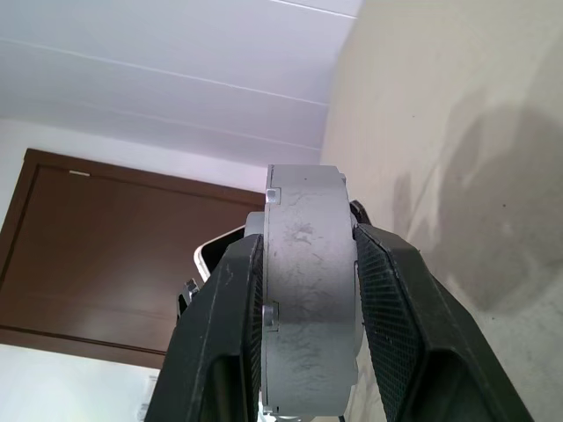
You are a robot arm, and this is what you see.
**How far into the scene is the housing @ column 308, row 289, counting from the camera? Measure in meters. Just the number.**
0.093

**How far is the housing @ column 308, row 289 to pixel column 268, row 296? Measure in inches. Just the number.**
0.4

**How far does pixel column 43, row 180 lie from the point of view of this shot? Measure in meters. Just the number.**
1.272

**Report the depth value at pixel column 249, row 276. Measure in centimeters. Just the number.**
7.3

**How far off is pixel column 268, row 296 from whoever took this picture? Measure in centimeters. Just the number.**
9.2

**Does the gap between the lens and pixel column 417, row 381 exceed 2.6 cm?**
Yes.

